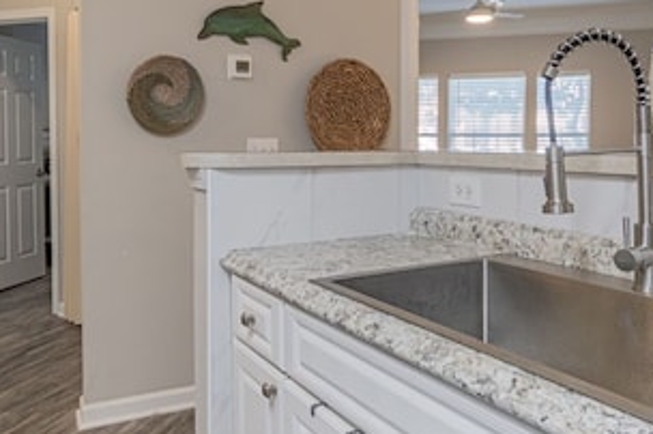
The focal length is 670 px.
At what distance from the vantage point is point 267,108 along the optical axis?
308 cm

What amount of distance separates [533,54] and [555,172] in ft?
23.7

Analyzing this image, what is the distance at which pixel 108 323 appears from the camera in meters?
2.79

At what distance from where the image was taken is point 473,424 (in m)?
0.90

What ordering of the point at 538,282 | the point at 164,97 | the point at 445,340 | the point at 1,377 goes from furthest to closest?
the point at 1,377 → the point at 164,97 → the point at 538,282 → the point at 445,340

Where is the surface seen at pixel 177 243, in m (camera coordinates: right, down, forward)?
(-0.65, 0.11, 2.91)

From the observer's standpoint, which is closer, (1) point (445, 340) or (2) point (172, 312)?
(1) point (445, 340)

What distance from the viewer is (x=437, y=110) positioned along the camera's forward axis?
27.7 ft

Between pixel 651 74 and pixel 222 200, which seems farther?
pixel 222 200

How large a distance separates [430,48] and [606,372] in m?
7.44

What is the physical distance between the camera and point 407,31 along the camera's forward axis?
136 inches

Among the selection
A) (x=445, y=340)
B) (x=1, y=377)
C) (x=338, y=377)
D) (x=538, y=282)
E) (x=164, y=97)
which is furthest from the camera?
(x=1, y=377)

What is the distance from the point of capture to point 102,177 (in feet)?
8.95

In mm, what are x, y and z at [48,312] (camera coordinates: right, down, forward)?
(-1850, 626, 4440)

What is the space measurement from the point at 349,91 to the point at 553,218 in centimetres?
183

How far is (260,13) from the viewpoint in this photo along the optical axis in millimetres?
2991

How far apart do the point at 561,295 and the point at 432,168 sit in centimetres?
57

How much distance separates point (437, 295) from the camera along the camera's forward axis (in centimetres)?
155

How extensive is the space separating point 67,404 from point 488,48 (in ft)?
22.0

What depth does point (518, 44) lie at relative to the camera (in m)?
8.01

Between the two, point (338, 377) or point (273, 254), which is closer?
point (338, 377)

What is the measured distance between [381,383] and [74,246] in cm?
348

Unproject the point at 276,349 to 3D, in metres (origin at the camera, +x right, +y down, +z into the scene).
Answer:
(-0.11, 0.27, 1.43)
